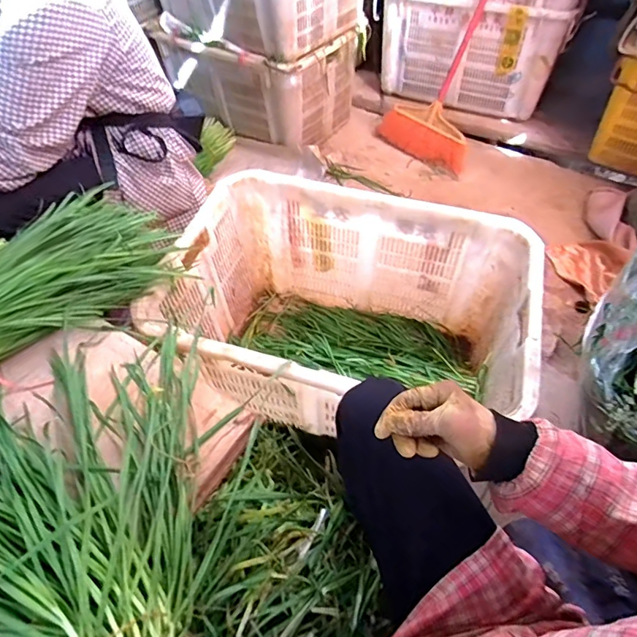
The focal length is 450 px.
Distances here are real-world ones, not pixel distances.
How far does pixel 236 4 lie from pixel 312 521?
135.6 centimetres

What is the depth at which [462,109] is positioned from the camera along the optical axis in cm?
161.8

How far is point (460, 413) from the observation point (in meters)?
0.412

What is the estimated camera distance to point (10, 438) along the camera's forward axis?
53.9cm

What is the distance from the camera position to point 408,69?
1.626m

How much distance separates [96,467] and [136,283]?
312mm

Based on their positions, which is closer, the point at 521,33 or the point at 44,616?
the point at 44,616

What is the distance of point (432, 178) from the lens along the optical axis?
1502mm

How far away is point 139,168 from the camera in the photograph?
95.3 cm

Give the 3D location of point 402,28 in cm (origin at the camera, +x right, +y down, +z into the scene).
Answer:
(29.0, -99.6, 154.1)

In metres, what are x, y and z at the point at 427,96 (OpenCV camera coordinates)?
(0.401, -0.817, 1.647)

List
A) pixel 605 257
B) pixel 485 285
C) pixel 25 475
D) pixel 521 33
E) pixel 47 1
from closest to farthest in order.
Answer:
pixel 25 475 < pixel 47 1 < pixel 485 285 < pixel 605 257 < pixel 521 33

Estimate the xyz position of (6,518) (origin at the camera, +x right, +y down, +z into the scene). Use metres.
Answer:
(-0.336, 0.215, 0.482)

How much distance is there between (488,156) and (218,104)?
94.6 cm

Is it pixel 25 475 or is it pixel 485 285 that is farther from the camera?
pixel 485 285

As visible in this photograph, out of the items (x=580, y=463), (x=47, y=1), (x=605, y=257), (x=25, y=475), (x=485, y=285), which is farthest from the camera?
(x=605, y=257)

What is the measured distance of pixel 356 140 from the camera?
1.670 meters

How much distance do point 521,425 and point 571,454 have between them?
1.78 inches

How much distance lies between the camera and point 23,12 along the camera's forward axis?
691 millimetres

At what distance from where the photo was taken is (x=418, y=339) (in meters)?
1.099

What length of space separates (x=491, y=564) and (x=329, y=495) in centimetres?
29.3

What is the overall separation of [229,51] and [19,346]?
1.110 meters
